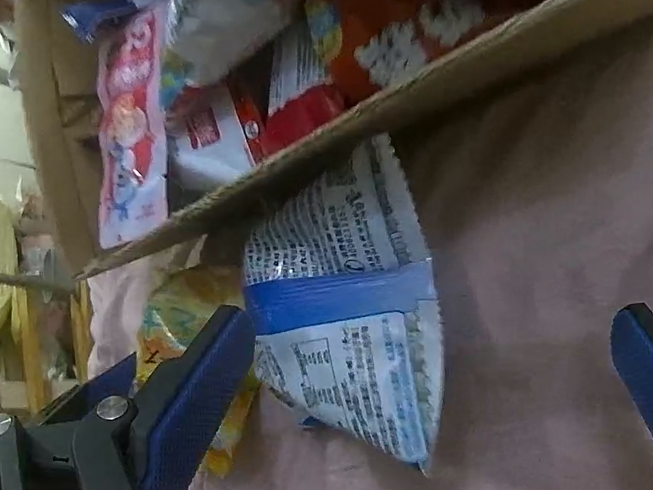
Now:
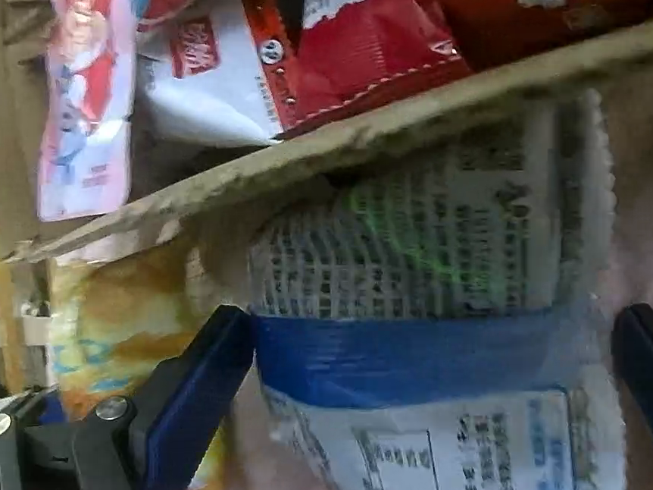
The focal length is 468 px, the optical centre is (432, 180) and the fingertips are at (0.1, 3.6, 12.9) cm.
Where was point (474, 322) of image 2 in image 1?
[353, 275]
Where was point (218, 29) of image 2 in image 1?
[218, 117]
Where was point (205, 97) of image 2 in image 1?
[213, 160]
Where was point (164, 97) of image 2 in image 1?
[186, 161]
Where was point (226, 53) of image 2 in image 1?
[223, 131]
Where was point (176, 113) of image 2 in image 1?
[195, 171]
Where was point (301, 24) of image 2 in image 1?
[267, 112]
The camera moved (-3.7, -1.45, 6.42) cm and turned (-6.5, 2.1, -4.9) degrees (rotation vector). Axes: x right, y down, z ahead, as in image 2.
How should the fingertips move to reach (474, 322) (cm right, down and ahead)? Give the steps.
In image 1: (353, 275)
Lens distortion: small
With the camera's turn undone = (353, 275) rotated by (6.5, -2.1, 4.9) degrees = (331, 214)
Shift in x = 331 - 474 = -143 px
Pixels from centre = 331 - 432 = -101 px
Depth = (focal length · move right - pixels from centre · move ahead) / shift = (468 · (-3.7) - (-101) · 6.42) / (-143) = (-1731.6 - (-648.42)) / (-143) = -1083.18 / (-143) = 7.6 cm
Right of the camera = (x - centre x) · depth / focal length = (474 - 432) · 7.6 / 468 = 0.7 cm
Down from the camera = (y - centre y) · depth / focal length = (322 - 180) · 7.6 / 468 = 2.3 cm
Offset = (right, down, depth) - fingertips = (0.7, 2.3, 7.6) - (0.1, 3.6, 12.9) = (0.6, -1.3, -5.3) cm
Between the fingers? no
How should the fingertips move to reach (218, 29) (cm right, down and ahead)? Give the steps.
In image 1: (218, 117)
Lens distortion: too large to triangulate
Depth ≈ 11.3 cm
Right of the camera ≈ -5.8 cm
Down from the camera ≈ -4.1 cm
Offset = (right, down, depth) - fingertips = (-5.8, -4.1, 11.3) - (0.1, 3.6, 12.9) = (-5.9, -7.7, -1.6) cm
Between the fingers? no
